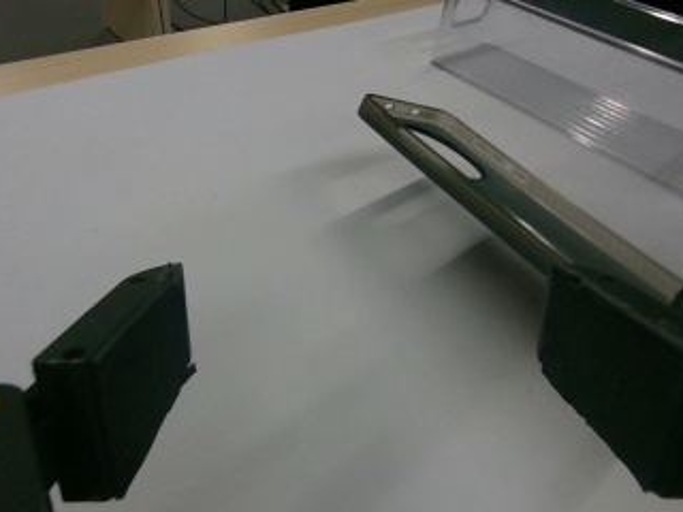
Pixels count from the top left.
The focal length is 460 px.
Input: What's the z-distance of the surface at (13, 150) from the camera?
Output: 26.8 centimetres.
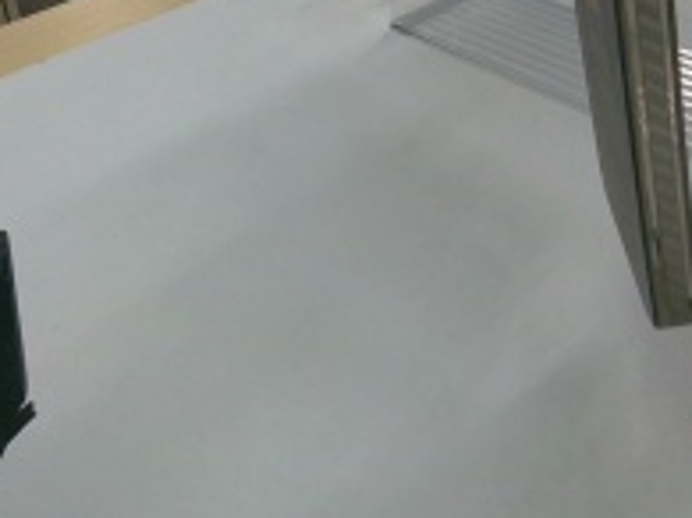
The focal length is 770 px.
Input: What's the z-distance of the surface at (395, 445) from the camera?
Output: 24.6 centimetres.
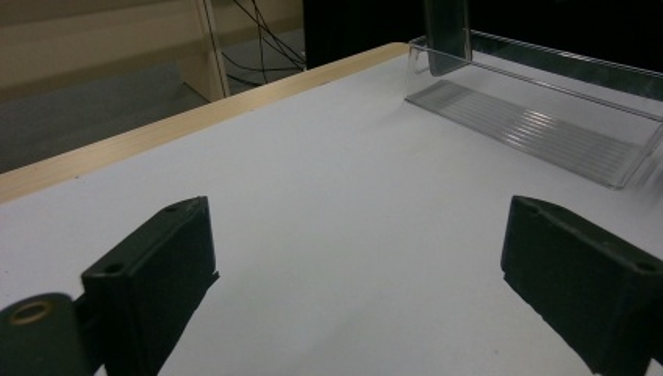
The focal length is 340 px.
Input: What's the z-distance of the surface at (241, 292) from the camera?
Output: 23.2 centimetres.
